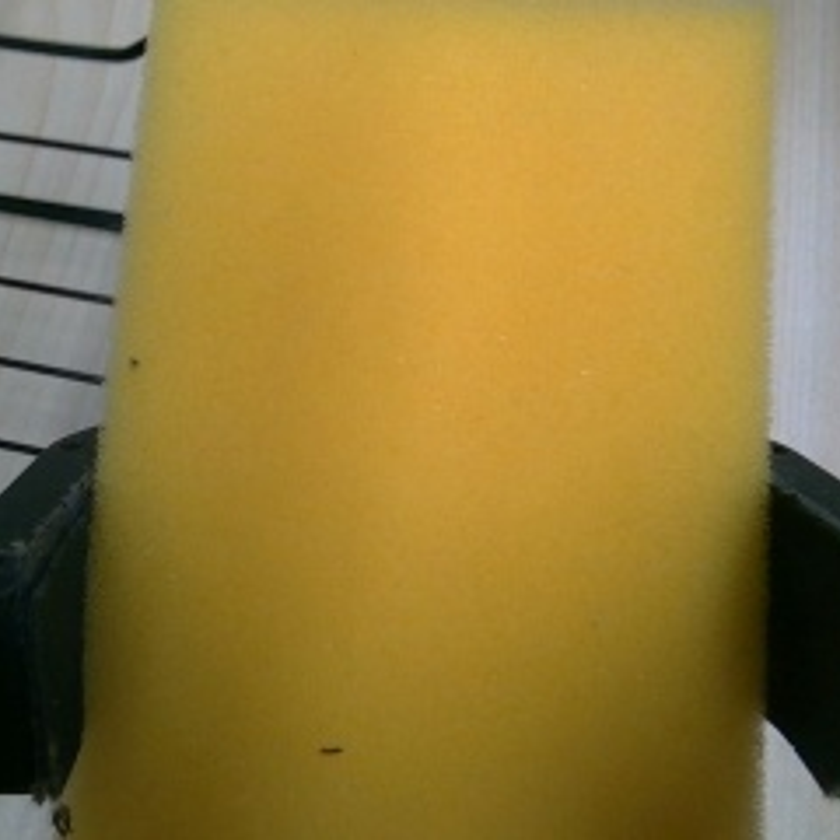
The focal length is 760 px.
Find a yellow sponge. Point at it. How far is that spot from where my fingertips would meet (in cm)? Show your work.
Where the fingertips would meet: pixel (408, 470), depth ≈ 11.4 cm
Yellow sponge: pixel (432, 481), depth ≈ 7.1 cm
Forward = object depth - fingertip depth = 7.1 - 11.4 = -4.3 cm
Right of the fingertips ≈ -0.1 cm
Down from the fingertips ≈ -0.2 cm
Straight-line distance = √(forward² + right² + down²) = √((-4.3)² + (-0.1)² + (-0.2)²) = 4.3 cm
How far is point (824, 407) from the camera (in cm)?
18.7
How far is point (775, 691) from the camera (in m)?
0.08
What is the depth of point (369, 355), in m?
0.07
